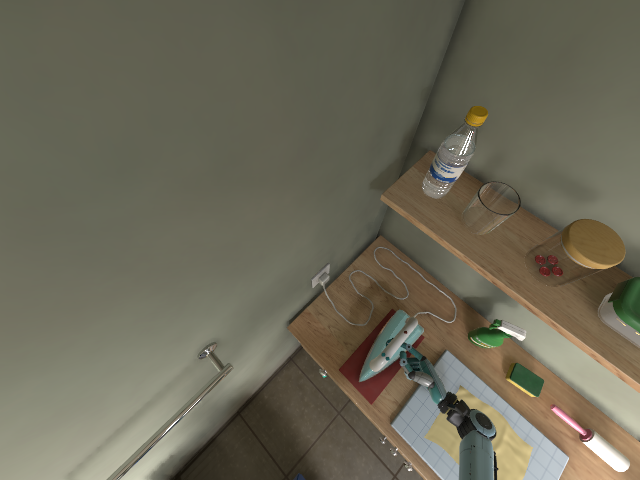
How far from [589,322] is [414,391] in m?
0.571

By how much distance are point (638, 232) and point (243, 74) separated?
0.718m

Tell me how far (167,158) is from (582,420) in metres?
1.354

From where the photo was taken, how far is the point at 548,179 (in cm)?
56.9

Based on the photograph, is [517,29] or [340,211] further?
[340,211]

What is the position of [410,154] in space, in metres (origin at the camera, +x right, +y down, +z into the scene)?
(0.256, -0.242, 0.794)

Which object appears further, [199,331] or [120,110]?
[199,331]

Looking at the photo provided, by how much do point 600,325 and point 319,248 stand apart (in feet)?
1.965

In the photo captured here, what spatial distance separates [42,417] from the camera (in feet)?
1.228

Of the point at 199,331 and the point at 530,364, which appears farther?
the point at 530,364

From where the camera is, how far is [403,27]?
40.0 centimetres

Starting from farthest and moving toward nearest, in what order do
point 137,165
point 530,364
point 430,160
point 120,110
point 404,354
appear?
1. point 530,364
2. point 404,354
3. point 430,160
4. point 137,165
5. point 120,110

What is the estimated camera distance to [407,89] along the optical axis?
0.536 meters

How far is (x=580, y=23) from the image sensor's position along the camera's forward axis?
0.400 meters

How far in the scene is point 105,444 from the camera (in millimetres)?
577

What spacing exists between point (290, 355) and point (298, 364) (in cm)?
7.2

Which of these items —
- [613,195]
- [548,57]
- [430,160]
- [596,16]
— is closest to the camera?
[596,16]

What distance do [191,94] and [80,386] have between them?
42.5cm

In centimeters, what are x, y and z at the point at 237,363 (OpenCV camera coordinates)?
(-27.2, 40.7, 92.5)

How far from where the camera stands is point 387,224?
112.6 cm

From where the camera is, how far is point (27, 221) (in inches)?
8.36

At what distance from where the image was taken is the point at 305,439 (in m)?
1.533

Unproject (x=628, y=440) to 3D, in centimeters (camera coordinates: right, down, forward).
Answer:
(97.0, 63.0, 88.2)
